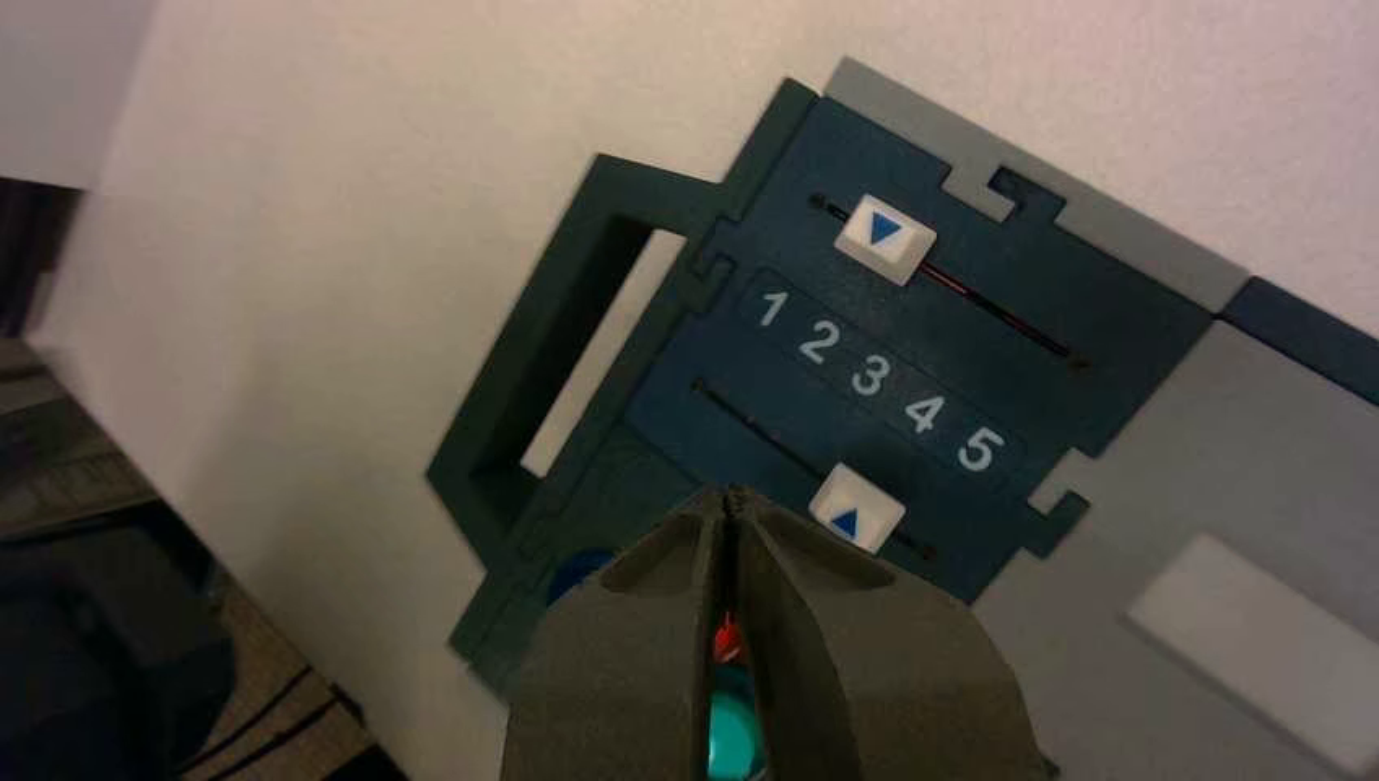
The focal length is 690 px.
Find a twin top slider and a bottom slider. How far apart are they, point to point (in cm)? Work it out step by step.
Twin top slider: pixel (885, 230), depth: about 14.8 cm
Bottom slider: pixel (857, 505), depth: about 16.1 cm
Offset in the image plane: about 6.1 cm
Depth offset = 16.1 - 14.8 = 1.3 cm
Distance = sqrt(offset in the image plane^2 + depth offset^2) = sqrt(6.1^2 + 1.3^2) = 6.2 cm
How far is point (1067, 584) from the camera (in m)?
0.153
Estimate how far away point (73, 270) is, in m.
0.441
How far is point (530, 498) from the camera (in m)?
0.205
